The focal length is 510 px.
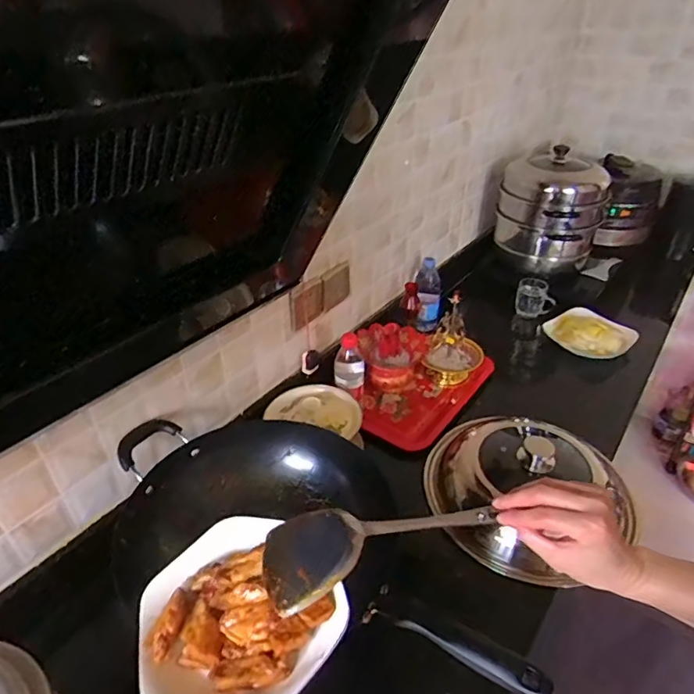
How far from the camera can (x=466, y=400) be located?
122.4 cm

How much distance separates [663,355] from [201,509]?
2.094 m

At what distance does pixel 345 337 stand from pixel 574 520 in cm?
67.9

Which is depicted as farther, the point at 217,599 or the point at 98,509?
the point at 98,509

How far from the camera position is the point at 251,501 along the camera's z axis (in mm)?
812

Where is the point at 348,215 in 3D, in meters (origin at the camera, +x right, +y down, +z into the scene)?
(0.002, -0.270, 1.044)

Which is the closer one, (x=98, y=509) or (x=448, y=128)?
(x=98, y=509)

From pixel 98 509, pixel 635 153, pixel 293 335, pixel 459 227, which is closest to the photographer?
pixel 98 509

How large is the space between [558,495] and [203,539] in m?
0.367

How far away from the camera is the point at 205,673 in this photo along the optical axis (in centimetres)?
46.4

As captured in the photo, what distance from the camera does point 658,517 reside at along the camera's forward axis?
6.372 feet

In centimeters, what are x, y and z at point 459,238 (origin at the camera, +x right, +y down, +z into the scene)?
(35.5, -34.2, 161.0)

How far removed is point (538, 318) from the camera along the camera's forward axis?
1.478m

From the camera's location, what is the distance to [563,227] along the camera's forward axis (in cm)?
146.2

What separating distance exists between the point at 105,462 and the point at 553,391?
145.6cm

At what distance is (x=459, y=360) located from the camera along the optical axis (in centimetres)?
119.9

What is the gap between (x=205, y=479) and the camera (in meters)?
0.796

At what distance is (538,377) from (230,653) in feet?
4.912

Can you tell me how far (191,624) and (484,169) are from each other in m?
1.547

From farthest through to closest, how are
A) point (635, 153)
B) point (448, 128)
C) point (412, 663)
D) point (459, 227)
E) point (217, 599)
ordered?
1. point (635, 153)
2. point (459, 227)
3. point (448, 128)
4. point (412, 663)
5. point (217, 599)

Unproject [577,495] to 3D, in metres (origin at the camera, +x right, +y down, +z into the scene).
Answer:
(0.217, 0.140, 0.478)

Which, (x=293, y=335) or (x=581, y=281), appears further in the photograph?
(x=581, y=281)

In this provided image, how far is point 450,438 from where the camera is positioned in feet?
3.548
